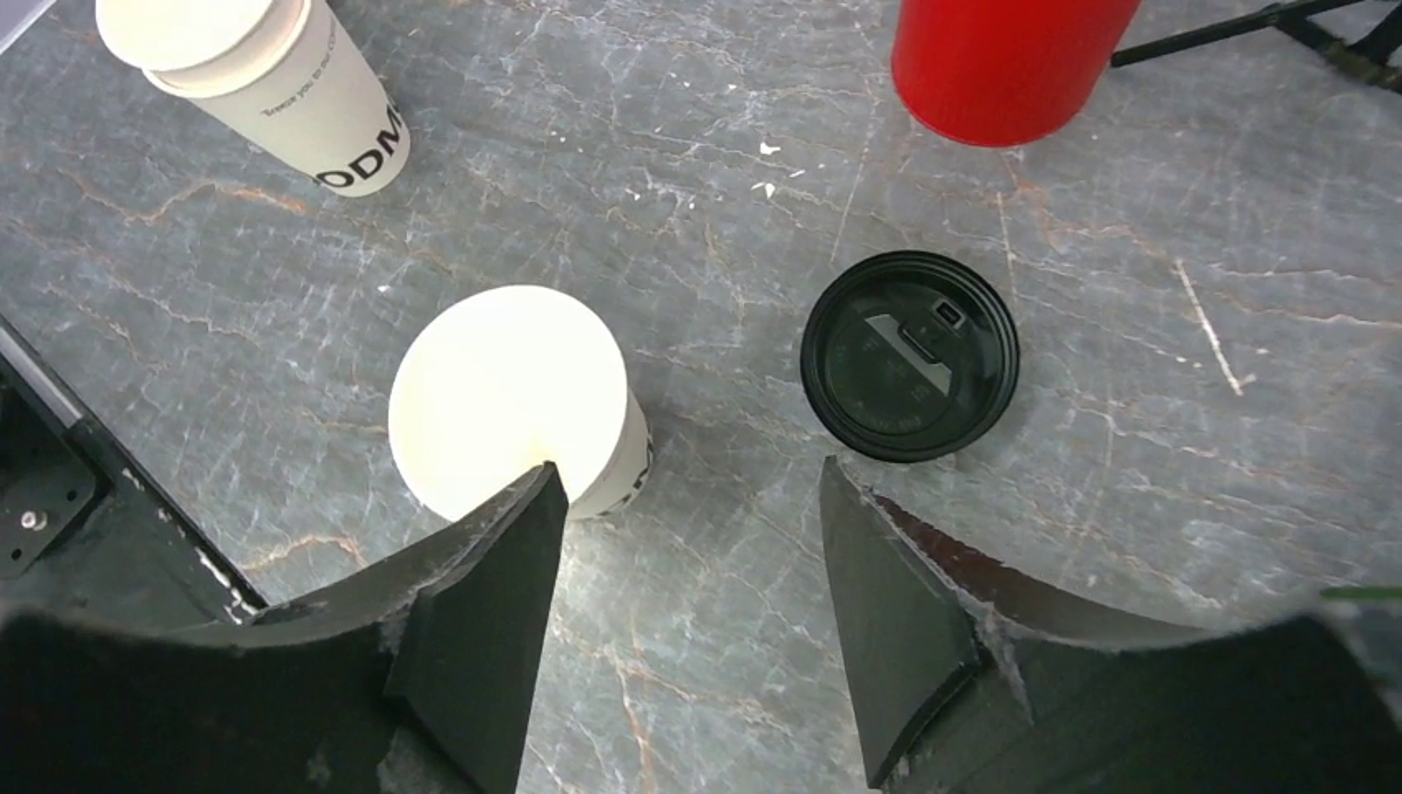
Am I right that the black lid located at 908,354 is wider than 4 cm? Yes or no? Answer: Yes.
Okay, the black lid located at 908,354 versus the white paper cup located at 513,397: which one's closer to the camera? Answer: white paper cup
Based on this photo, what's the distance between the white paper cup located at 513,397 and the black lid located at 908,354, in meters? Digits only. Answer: 0.173
